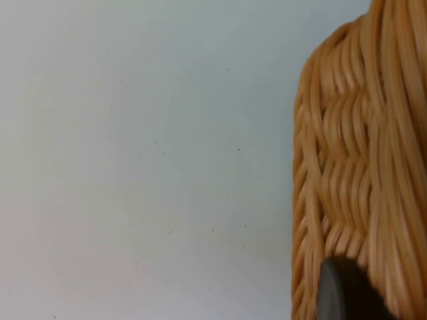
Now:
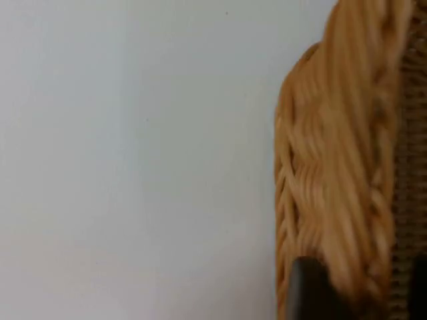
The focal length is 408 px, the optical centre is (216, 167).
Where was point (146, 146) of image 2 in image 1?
[76, 163]
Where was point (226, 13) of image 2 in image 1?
[128, 80]
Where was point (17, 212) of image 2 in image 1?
out of view
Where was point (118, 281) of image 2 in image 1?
[59, 246]
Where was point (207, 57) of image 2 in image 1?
[116, 107]
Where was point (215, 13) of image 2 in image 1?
[121, 80]
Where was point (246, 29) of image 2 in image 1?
[142, 89]
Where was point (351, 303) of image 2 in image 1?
on the gripper
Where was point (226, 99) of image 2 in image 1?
[130, 133]
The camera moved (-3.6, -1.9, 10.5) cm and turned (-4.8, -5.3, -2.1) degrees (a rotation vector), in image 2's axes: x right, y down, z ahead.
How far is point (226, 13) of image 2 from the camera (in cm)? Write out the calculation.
In image 1: (128, 80)
Lens distortion: small
With the camera's turn undone = (128, 80) rotated by (4.8, 5.3, 2.1) degrees = (169, 43)
Parallax in x = 169 - 226 = -57 px
Pixels from centre = 169 - 216 = -47 px
Depth = (focal length * move right - pixels from centre * move ahead) / parallax = (408 * (-3.6) - (-47) * 10.5) / (-57) = (-1468.8 - (-493.5)) / (-57) = -975.3 / (-57) = 17.1 cm
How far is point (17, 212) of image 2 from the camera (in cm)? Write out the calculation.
In image 1: out of view, so can't triangulate
Depth by eye ~ 14.1 cm
